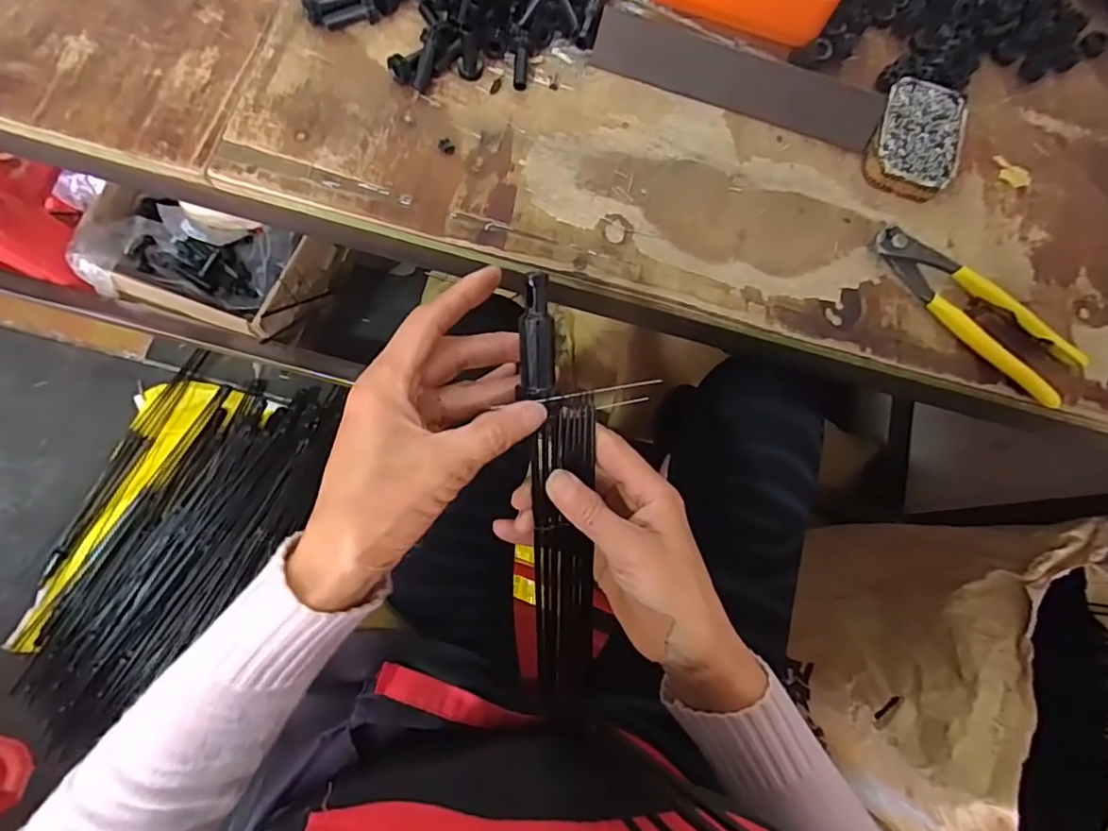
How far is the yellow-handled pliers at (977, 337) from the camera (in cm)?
40.5
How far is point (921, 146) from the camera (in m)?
0.419
